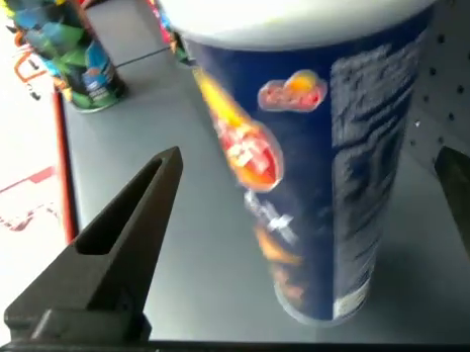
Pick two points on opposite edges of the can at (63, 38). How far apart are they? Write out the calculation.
Physical size ≈ 5.9 cm
Edge pixels: (38, 56), (88, 21)
Apparent size = √((88 − 38)² + (56 − 21)²) = 61 px
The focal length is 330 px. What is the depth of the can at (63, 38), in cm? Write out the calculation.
Depth = focal length × physical size ÷ apparent size = 330 × 5.9 ÷ 61 = 31.9 cm
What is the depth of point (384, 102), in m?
0.083
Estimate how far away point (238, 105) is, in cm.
8.2
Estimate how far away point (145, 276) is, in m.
0.092
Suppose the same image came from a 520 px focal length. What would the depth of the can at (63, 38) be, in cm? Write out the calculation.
Depth = focal length × physical size ÷ apparent size = 520 × 5.9 ÷ 61 = 50.3 cm
